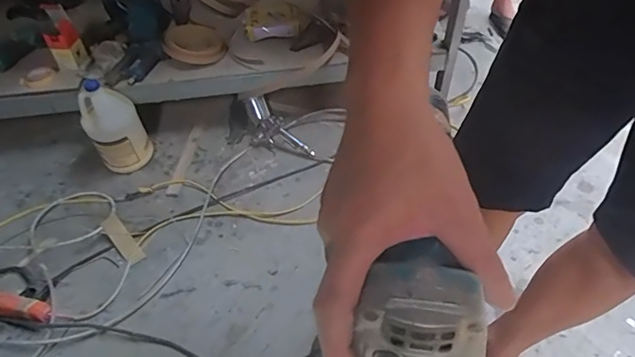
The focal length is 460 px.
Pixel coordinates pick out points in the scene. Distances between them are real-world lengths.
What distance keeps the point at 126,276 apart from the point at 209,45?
0.71 metres

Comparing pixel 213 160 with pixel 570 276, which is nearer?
pixel 570 276

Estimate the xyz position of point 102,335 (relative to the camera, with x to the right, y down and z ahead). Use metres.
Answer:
(-0.485, 0.356, 1.032)

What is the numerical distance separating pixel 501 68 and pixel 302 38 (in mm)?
961

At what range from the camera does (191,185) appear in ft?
4.37

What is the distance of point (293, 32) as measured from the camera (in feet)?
4.90

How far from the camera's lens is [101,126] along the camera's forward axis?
1248 mm

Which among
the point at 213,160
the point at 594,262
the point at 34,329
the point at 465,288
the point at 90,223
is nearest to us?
the point at 465,288

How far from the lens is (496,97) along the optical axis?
21.97 inches

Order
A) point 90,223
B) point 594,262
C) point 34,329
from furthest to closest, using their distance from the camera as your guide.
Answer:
point 90,223, point 34,329, point 594,262

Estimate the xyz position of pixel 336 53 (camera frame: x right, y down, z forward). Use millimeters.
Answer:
(56, -376, 1378)

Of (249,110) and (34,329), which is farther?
(249,110)

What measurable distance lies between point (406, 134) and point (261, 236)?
38.73 inches

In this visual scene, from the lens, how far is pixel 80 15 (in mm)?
1679

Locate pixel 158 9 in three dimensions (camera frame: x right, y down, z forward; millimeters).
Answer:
(-519, -550, 1487)

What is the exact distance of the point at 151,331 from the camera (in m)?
1.04

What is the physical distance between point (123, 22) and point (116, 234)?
680 millimetres

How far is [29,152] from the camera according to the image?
1426 mm

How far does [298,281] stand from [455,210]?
88.9cm

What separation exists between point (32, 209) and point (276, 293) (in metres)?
0.76

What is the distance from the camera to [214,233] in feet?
4.01

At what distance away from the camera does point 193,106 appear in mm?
1547

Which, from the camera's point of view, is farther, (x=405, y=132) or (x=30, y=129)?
(x=30, y=129)
